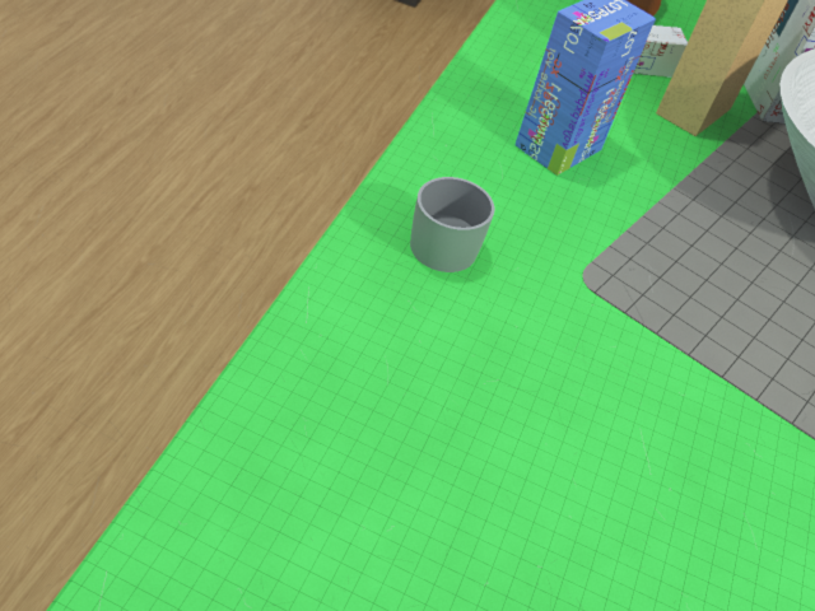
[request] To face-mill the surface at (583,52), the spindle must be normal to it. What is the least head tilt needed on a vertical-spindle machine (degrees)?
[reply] 90 degrees
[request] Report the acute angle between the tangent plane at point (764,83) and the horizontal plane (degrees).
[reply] 90 degrees
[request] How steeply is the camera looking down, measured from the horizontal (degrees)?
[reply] 47 degrees
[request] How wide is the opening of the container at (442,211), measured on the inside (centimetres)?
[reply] 3.4 centimetres
